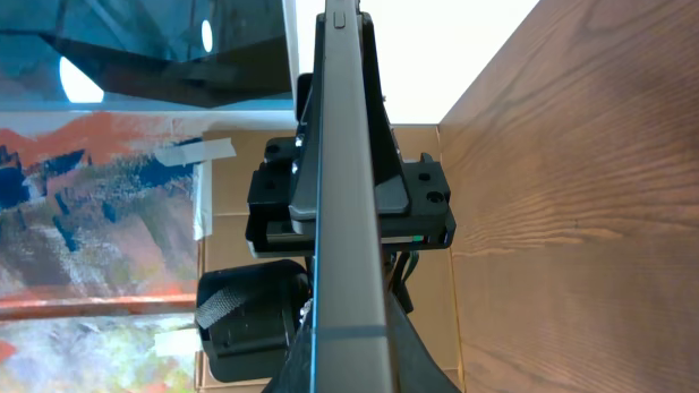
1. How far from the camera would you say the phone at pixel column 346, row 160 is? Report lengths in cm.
approx. 9.0 cm
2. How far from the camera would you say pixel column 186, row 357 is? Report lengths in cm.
approx. 76.4 cm
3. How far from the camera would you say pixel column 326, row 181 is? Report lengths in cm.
approx. 8.6 cm
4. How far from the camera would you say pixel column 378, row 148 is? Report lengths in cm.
approx. 14.8 cm
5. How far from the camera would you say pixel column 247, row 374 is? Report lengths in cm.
approx. 22.6 cm
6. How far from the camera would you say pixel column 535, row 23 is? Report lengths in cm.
approx. 54.8 cm
